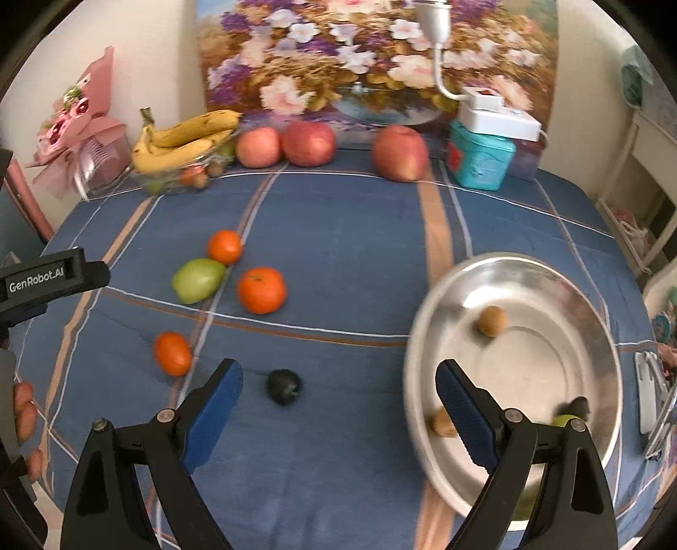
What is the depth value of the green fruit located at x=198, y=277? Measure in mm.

204 mm

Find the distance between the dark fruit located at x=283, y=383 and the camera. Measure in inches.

6 in

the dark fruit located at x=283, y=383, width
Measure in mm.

24 mm

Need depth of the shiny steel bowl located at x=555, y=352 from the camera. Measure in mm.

178 mm

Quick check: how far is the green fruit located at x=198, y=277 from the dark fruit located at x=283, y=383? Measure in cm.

12 cm

